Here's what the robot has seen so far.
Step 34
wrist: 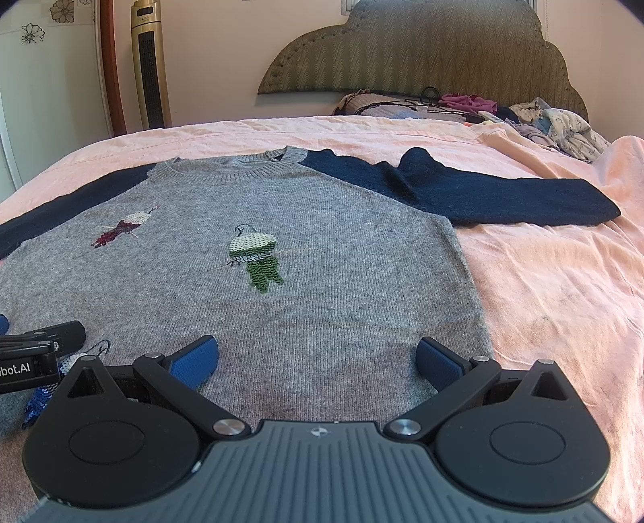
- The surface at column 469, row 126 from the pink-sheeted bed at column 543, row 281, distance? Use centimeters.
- 56.7 cm.
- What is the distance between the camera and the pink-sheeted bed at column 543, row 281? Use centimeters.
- 17.3 cm.
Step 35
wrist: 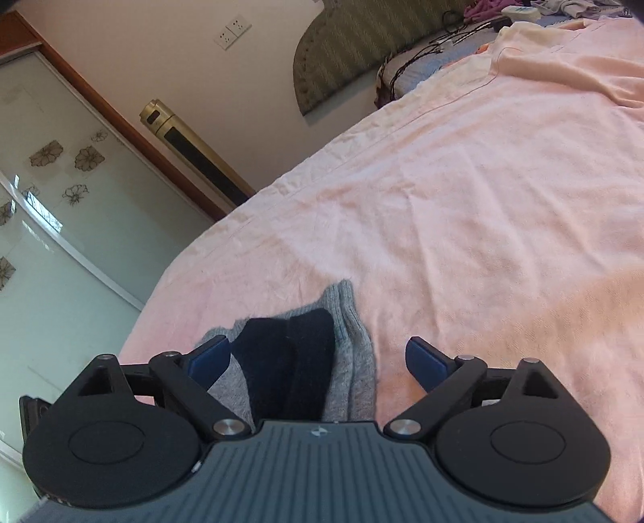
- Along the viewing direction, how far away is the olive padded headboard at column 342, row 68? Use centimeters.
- 104.1 cm.
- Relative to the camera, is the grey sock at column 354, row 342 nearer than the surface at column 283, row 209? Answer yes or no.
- Yes.
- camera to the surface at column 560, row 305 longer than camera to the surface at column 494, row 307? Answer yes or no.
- No.
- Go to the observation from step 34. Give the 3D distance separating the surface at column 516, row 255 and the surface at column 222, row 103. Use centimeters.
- 138.2 cm.
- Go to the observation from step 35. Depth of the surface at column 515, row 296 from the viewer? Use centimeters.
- 13.2 cm.
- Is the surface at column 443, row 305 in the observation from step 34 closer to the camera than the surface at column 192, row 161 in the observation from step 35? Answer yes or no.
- Yes.
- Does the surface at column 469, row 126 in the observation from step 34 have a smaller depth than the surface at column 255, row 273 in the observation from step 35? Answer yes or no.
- No.
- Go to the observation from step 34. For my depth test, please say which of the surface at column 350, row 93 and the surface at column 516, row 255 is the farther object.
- The surface at column 350, row 93.
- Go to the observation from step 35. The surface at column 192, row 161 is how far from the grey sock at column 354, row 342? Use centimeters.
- 126.5 cm.
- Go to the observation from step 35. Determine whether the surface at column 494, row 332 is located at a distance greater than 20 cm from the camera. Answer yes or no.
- No.
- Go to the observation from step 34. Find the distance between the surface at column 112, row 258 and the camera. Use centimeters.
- 19.9 cm.
